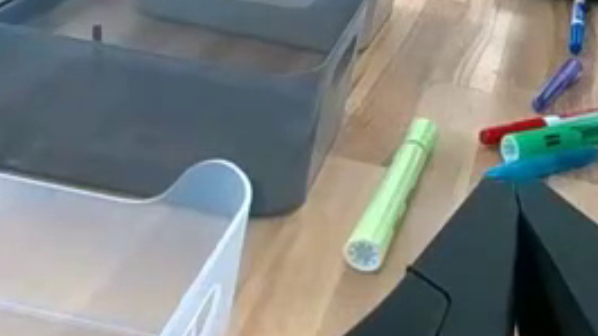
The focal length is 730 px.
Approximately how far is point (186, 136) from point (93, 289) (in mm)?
76

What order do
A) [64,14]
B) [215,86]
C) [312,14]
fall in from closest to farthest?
[215,86] → [64,14] → [312,14]

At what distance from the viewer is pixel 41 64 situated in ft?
1.141

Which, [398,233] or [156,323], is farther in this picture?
[398,233]

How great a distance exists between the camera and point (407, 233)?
1.167 feet

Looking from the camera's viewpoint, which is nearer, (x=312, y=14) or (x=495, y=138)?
(x=495, y=138)

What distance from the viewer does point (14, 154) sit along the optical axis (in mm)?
385

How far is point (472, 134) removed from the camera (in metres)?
0.435

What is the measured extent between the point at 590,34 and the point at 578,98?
12.8cm

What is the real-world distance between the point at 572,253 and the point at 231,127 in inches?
10.72

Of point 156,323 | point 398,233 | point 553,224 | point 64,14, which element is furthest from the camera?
point 64,14

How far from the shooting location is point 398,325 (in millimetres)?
65

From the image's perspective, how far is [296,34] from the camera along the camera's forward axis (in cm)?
52.2

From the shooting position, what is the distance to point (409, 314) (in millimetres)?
66

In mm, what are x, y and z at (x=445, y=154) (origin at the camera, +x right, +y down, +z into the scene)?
(84, -7, 414)

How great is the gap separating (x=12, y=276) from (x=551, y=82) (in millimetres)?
345

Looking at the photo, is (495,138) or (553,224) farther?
(495,138)

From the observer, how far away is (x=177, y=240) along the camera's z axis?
34.7 centimetres

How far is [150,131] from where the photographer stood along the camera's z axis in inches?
13.96

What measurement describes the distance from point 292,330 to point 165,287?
0.056 metres

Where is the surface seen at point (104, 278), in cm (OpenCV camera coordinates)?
(-7.6, 4.4, 32.6)

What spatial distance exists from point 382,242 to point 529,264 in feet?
0.813

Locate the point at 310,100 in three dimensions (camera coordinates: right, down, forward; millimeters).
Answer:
(6, -30, 328)
